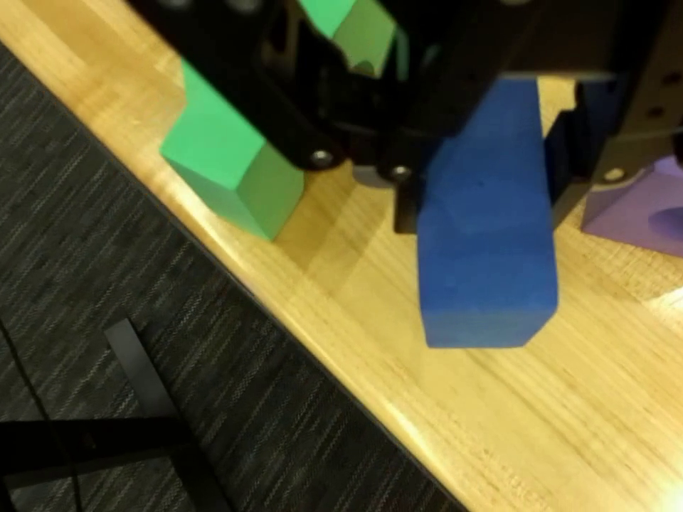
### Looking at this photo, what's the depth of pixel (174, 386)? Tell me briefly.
The scene depth at pixel (174, 386) is 33.9 in.

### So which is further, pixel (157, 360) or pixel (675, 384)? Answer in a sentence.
Given pixel (157, 360) and pixel (675, 384), the farther one from the lens is pixel (157, 360).

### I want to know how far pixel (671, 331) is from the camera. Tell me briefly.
The photo places pixel (671, 331) at a depth of 8.0 in.

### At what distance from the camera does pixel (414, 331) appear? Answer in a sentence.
The distance between the camera and pixel (414, 331) comes out to 8.4 in.

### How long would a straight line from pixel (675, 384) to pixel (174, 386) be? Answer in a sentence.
Measured point to point, pixel (675, 384) and pixel (174, 386) are 31.2 in apart.

